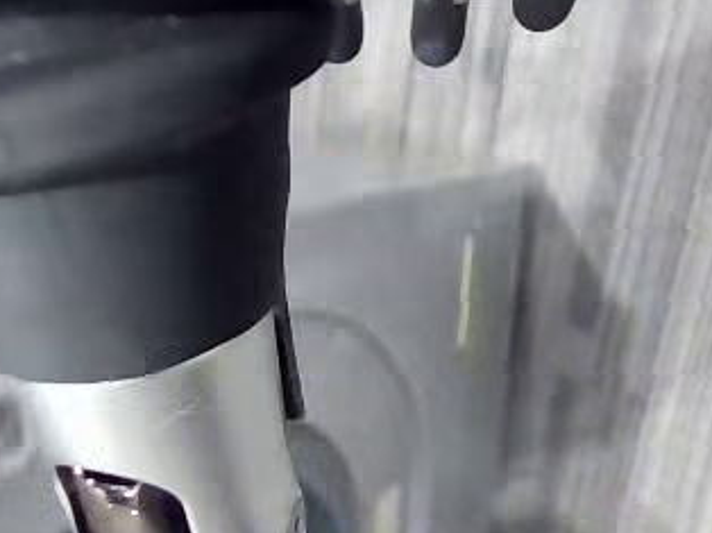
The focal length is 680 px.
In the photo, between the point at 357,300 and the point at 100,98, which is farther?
the point at 357,300

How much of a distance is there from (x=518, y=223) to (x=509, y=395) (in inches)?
6.92

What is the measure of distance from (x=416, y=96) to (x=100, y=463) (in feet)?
2.126

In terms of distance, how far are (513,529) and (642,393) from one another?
0.208 meters

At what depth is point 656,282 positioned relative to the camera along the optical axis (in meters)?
0.600

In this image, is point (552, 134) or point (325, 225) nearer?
point (325, 225)

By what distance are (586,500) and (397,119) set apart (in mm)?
416

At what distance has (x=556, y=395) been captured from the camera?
0.670 meters

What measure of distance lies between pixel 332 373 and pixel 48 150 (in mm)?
372

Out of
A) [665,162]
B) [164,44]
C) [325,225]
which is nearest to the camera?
[164,44]

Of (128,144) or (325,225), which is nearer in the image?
(128,144)

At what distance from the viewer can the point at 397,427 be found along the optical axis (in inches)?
20.05

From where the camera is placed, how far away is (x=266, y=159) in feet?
0.203

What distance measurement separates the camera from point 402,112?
692mm

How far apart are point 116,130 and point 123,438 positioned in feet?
0.102

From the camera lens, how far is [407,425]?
521mm

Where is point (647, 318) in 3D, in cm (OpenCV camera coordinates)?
(25.6, 4.5, 61.1)

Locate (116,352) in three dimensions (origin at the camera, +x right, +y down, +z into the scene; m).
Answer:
(-0.022, 0.008, 0.063)

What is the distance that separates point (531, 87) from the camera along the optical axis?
619 millimetres

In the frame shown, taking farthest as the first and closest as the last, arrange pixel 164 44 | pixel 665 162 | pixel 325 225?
pixel 665 162
pixel 325 225
pixel 164 44

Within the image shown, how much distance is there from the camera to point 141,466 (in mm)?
67

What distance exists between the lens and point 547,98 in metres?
0.614

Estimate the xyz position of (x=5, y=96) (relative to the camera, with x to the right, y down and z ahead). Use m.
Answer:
(-0.026, -0.013, 0.049)
